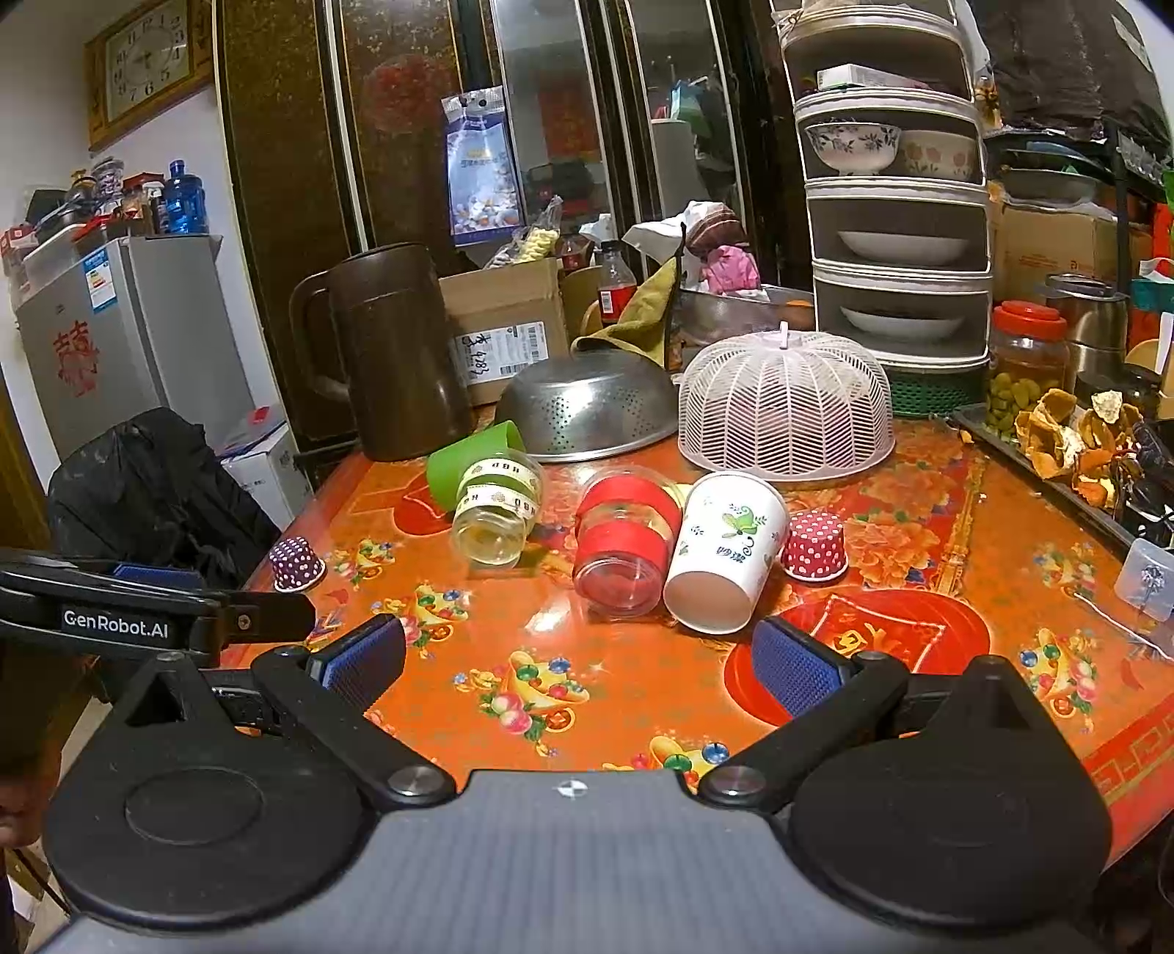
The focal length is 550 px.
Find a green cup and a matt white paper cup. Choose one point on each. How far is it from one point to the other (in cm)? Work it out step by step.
Green cup: pixel (450, 461), depth ≈ 45.8 cm
Matt white paper cup: pixel (731, 538), depth ≈ 28.8 cm
Gap across the image ≈ 19.9 cm
Depth gap = 45.8 - 28.8 = 17.0 cm
Total distance = √(gap across the image² + depth gap²) = √(19.9² + 17.0²) = 26.2 cm
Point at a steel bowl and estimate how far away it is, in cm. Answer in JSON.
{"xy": [588, 405], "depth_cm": 56.2}
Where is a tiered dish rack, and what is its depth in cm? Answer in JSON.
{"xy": [935, 376], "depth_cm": 49.4}
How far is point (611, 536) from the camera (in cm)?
31.1
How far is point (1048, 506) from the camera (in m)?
0.331
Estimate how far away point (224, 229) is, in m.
1.414
